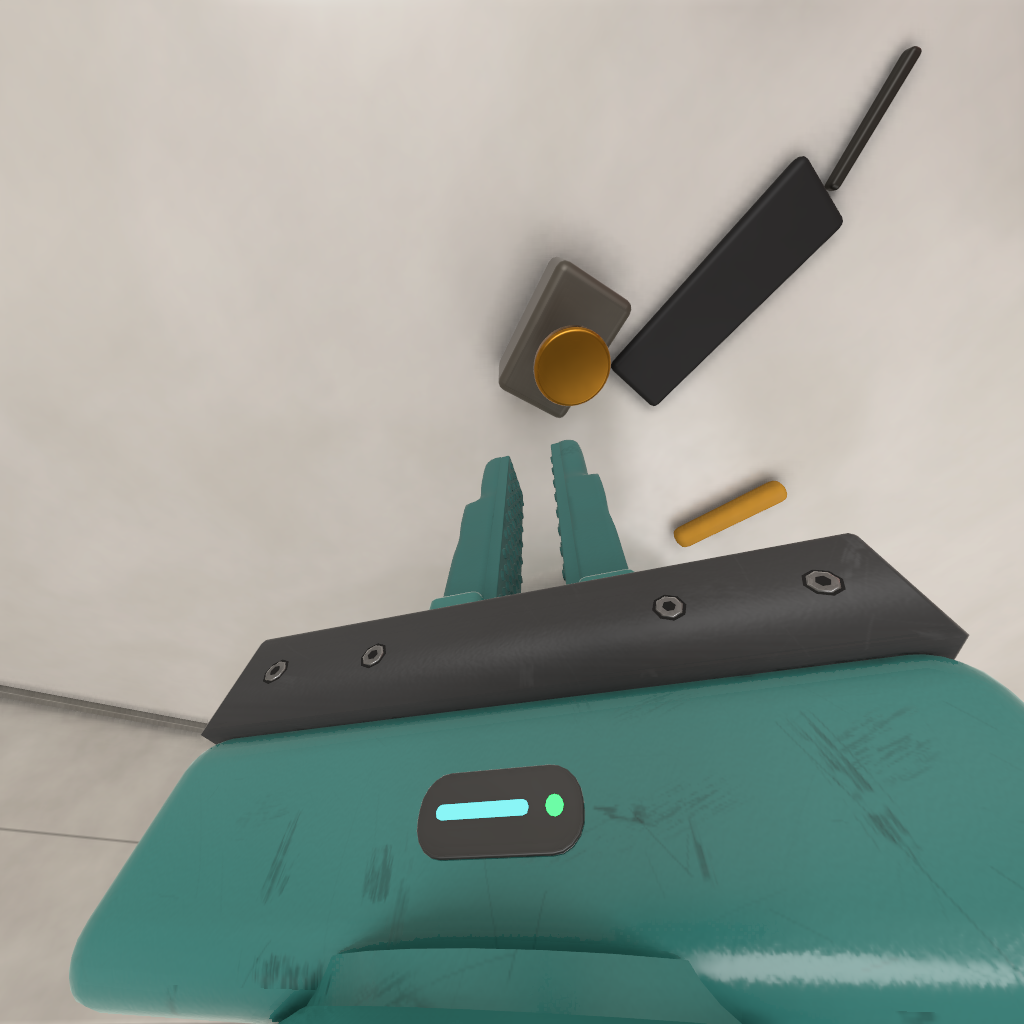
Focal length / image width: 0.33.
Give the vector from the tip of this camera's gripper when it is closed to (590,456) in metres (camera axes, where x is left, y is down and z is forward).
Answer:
(-0.110, -0.068, 0.426)

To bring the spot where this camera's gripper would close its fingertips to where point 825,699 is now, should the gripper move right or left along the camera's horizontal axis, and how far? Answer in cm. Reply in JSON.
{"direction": "right", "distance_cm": 2.4}

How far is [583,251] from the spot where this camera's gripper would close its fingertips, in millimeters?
395

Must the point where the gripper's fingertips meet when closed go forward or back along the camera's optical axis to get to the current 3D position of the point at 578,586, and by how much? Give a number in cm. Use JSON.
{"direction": "back", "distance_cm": 8.6}

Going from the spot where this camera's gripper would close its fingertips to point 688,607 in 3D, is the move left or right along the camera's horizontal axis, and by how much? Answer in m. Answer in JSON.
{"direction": "right", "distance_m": 0.016}

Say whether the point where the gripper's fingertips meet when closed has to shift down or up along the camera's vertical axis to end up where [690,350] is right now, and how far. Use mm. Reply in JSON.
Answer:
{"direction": "up", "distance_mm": 186}

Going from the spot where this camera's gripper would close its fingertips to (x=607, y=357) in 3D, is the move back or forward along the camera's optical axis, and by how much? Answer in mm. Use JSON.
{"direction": "forward", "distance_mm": 184}

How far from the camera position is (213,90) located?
348mm

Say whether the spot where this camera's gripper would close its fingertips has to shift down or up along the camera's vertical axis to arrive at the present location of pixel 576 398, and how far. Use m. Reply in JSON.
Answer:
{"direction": "up", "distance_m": 0.091}

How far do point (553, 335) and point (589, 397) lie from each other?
0.215ft

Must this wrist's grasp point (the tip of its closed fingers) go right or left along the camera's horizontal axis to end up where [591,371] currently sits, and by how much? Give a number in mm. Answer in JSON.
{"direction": "right", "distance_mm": 62}

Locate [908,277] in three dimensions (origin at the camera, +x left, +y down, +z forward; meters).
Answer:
(-0.468, -0.277, 0.445)

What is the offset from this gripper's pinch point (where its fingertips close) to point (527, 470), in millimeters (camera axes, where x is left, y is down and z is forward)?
(-15, -48, 439)

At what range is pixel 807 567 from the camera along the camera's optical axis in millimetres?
55

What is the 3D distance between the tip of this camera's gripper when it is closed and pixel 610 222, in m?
0.41

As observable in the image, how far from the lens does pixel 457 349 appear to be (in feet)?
1.59

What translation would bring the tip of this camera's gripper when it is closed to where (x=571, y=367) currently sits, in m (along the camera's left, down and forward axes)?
(-0.044, -0.114, 0.189)

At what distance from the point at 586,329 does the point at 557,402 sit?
0.07 meters

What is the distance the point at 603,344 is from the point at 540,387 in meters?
0.07

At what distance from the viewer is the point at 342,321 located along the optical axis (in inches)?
18.20
